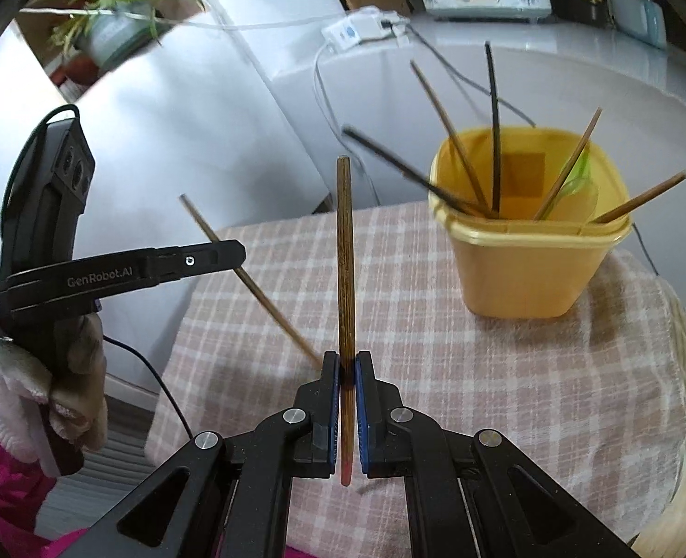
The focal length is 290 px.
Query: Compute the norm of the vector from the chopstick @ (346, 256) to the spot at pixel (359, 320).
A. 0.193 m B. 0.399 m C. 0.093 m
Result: A
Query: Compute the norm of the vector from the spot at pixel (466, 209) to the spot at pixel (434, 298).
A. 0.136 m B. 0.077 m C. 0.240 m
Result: A
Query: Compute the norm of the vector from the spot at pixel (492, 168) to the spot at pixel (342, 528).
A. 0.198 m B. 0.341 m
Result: B
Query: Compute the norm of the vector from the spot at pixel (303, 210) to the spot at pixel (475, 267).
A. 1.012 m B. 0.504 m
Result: B
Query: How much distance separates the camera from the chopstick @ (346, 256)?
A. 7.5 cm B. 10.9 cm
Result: B
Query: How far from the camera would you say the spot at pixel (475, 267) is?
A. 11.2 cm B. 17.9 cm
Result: B
